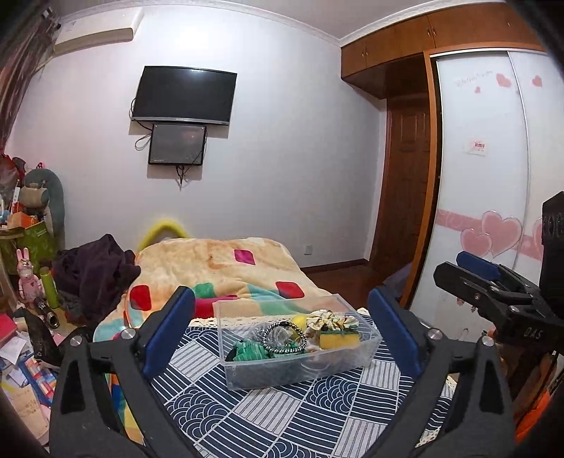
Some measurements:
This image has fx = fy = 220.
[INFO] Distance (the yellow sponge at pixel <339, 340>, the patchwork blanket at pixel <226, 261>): 2.0 feet.
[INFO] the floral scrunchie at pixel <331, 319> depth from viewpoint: 1.1 feet.
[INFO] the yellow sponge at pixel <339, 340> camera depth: 0.9 feet.
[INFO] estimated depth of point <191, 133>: 4.3 feet.
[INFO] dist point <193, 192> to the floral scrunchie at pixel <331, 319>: 4.7 feet.
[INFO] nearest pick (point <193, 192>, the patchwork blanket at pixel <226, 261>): The patchwork blanket at pixel <226, 261>.
